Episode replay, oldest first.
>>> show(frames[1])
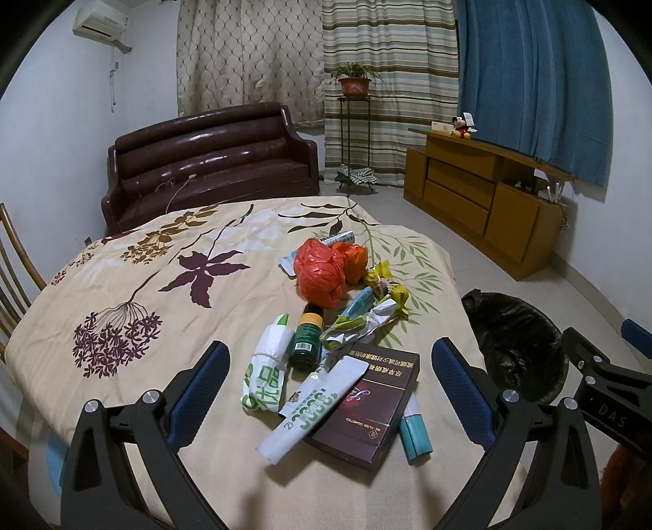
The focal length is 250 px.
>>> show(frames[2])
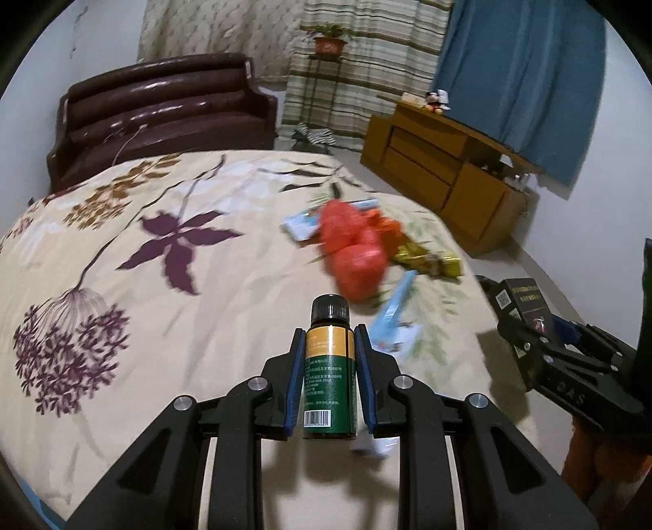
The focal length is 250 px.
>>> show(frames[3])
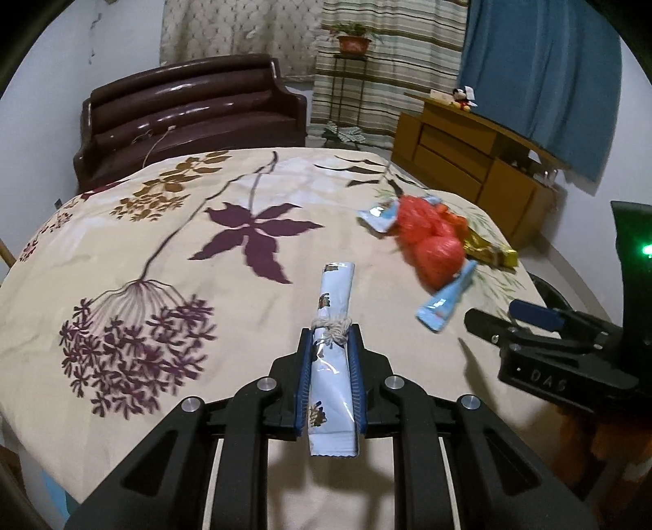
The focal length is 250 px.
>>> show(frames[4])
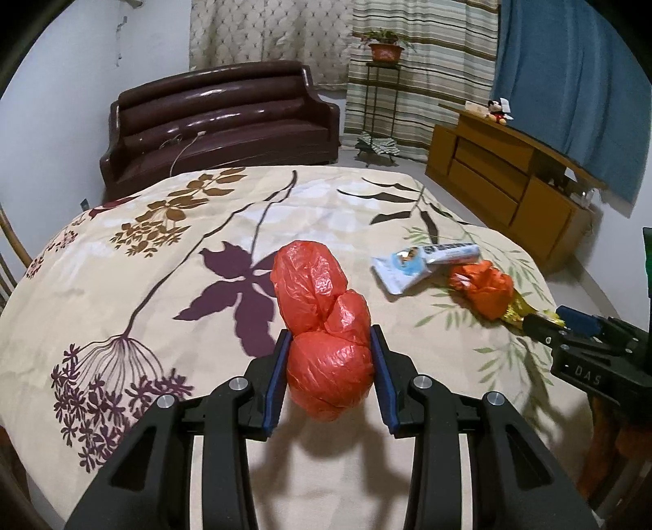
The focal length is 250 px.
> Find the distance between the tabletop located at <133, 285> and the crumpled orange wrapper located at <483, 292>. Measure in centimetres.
31.8cm
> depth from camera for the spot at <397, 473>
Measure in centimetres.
10.5cm
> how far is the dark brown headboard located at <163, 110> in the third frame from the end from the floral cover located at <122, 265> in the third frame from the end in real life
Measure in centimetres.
213.3cm
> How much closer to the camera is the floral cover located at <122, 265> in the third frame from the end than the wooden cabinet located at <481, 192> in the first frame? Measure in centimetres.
112.3cm
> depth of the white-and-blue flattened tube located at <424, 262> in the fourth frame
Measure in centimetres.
20.0cm
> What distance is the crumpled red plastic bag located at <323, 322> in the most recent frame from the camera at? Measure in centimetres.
11.1cm
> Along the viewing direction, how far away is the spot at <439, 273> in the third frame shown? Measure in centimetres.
19.6cm
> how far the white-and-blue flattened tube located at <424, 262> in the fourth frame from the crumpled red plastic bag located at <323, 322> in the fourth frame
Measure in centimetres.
12.5cm
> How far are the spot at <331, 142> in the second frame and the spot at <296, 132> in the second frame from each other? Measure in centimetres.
34.4cm
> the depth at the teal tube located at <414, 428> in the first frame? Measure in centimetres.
14.1cm
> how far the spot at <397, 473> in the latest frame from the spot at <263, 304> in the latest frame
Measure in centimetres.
15.1cm
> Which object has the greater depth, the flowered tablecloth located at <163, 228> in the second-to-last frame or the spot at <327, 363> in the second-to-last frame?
the flowered tablecloth located at <163, 228> in the second-to-last frame
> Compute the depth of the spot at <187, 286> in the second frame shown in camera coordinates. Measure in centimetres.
17.9cm
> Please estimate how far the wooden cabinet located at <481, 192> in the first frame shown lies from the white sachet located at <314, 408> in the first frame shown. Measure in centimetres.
161.6cm
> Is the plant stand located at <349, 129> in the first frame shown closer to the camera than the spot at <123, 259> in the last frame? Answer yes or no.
no
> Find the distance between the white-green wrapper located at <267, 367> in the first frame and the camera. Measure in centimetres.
17.3cm
